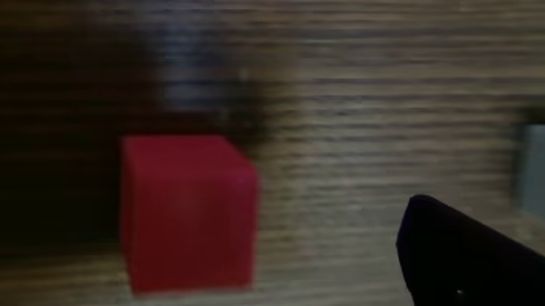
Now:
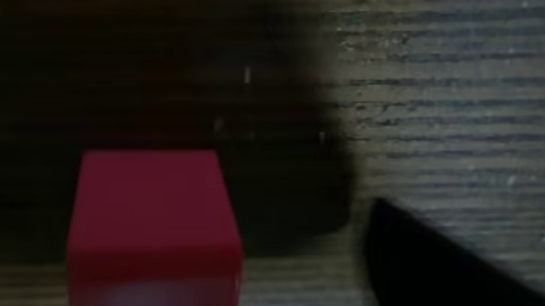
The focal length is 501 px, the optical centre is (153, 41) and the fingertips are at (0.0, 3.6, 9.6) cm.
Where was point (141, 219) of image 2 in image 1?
[182, 162]
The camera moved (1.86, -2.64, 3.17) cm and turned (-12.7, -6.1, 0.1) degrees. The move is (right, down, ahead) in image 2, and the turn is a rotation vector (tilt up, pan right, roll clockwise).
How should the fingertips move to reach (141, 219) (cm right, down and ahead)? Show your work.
In image 1: (182, 162)
Lens distortion: small
With the camera's turn undone = (182, 162) rotated by (12.7, 6.1, -0.1) degrees = (235, 49)
Parallax in y = 49 - 219 = -170 px
Pixels from centre = 49 - 41 = 8 px
Depth = (focal length * move down - pixels from centre * move ahead) / parallax = (501 * (-2.64) - 8 * 3.17) / (-170) = (-1322.64 - 25.36) / (-170) = -1348 / (-170) = 7.9 cm
Right of the camera = (x - centre x) * depth / focal length = (141 - 153) * 7.9 / 501 = -0.2 cm
Down from the camera = (y - centre y) * depth / focal length = (219 - 41) * 7.9 / 501 = 2.8 cm
From the fingertips = (right, down, depth) - fingertips = (-0.2, 2.8, 7.9) - (0.0, 3.6, 9.6) = (-0.2, -0.8, -1.7) cm
Between the fingers? maybe
